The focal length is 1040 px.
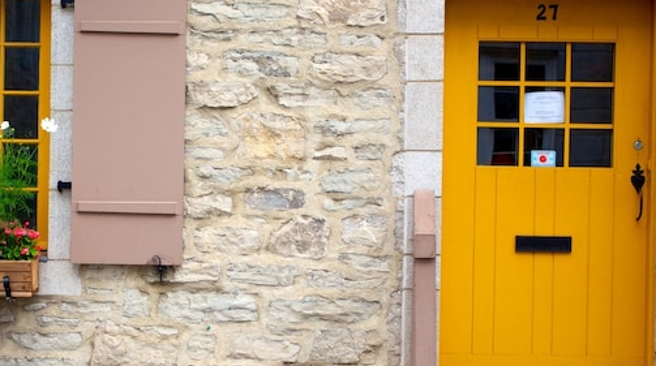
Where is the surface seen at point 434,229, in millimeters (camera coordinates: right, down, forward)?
(473, 212, 4710)

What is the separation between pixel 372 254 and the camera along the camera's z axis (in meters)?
4.92

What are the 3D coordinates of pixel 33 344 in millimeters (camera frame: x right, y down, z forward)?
(-1393, 763, 4792)

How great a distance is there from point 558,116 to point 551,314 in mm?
963

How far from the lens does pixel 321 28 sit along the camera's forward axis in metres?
4.97

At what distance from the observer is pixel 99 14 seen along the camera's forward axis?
484 centimetres

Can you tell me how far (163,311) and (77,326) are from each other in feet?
1.36

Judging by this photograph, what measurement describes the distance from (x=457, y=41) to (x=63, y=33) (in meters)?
1.90

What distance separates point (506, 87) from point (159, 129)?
1702mm

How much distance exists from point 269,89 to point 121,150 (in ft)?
2.47

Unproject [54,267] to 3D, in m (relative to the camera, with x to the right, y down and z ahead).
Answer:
(-1.29, 0.40, 4.81)

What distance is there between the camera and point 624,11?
525 cm

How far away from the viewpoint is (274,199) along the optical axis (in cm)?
491

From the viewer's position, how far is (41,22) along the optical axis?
5.06 m

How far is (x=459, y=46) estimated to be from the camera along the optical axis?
17.0 feet

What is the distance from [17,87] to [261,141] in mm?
1241

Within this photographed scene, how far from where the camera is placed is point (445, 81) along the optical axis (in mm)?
5189

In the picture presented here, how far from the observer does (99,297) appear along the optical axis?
190 inches
